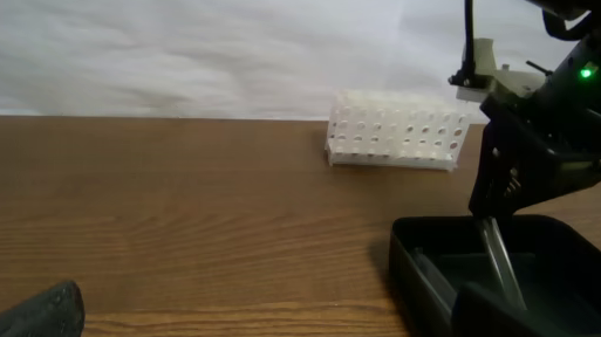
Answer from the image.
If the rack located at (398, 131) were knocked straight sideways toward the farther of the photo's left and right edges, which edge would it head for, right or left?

Left.

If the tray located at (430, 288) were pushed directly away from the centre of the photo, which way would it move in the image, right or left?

Right.

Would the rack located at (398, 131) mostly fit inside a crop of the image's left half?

No.

